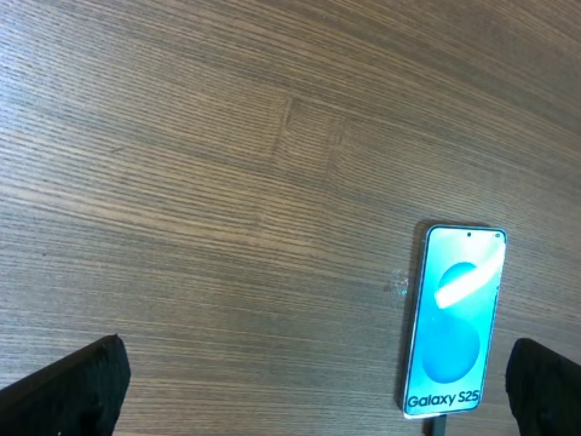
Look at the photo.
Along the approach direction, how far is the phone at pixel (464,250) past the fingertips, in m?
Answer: 0.175 meters
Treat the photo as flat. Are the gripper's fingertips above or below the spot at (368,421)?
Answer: above
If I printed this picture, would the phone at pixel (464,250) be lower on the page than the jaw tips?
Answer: no
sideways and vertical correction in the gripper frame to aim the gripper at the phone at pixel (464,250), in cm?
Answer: right 10.2 centimeters, then down 7.3 centimeters
